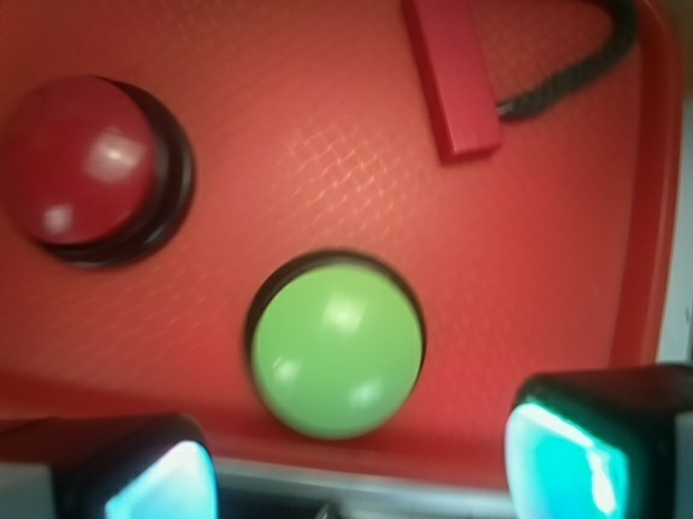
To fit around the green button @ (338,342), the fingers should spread 7 cm.
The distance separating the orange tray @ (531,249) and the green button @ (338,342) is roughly 12 cm.
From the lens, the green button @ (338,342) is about 16 cm away.
